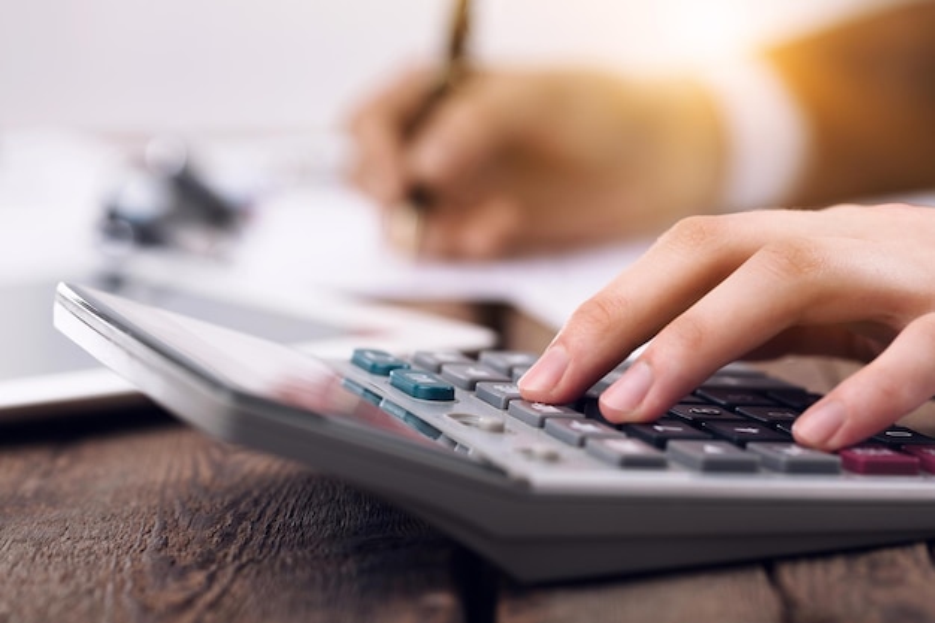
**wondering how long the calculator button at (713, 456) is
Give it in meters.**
0.018m.

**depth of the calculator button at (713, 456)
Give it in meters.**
0.316m.

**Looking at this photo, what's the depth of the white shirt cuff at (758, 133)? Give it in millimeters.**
680mm.

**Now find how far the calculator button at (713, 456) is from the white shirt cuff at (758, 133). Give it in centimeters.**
38.4cm.

